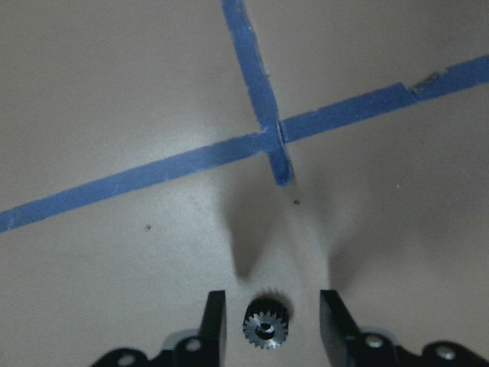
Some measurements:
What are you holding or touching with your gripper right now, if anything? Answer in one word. Nothing
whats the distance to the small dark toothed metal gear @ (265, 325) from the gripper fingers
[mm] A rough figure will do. ~16 millimetres
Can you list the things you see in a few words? Gear, blue tape, gripper fingers, pale surface
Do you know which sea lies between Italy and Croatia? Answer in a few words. The Adriatic Sea
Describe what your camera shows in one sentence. A small toothed gear stands on a pale surface between two open black gripper fingers, with strips of blue tape crossing further up.
